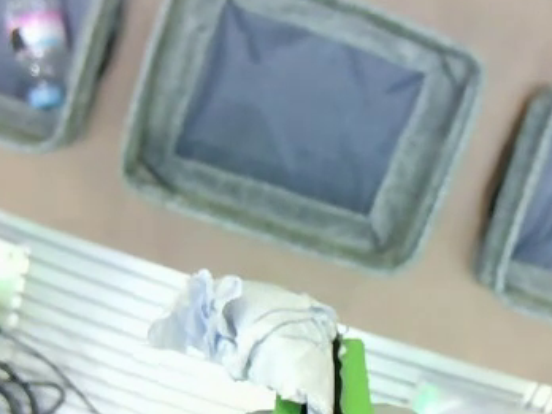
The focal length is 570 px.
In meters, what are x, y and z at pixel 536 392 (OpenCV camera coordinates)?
(0.395, 0.281, 0.791)

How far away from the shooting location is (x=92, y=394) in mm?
801

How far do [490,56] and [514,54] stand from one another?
0.087 feet

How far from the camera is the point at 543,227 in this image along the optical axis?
58.2 cm

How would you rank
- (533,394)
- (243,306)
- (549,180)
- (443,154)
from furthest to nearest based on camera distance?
(533,394), (549,180), (443,154), (243,306)

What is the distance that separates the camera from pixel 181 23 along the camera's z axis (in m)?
0.529

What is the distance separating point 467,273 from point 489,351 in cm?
10.5

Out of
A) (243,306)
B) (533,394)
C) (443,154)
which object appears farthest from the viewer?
(533,394)

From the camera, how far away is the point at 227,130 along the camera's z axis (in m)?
0.564

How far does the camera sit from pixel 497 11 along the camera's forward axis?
21.21 inches

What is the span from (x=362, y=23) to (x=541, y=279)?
13.29 inches

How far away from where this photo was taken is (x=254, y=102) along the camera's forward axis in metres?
0.558

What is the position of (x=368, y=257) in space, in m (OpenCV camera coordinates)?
(0.089, 0.049, 0.552)

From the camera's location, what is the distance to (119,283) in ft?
2.497

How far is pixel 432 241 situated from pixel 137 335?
0.426 metres

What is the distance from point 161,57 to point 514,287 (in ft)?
1.418

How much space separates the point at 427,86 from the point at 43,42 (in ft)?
1.212

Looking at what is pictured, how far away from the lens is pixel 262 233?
1.707ft

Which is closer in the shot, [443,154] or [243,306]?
[243,306]

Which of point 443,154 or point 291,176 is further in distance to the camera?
point 291,176

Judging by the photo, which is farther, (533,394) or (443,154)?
(533,394)

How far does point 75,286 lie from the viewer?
76.2 centimetres

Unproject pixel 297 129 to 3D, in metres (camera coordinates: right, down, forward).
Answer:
(0.020, -0.076, 0.565)
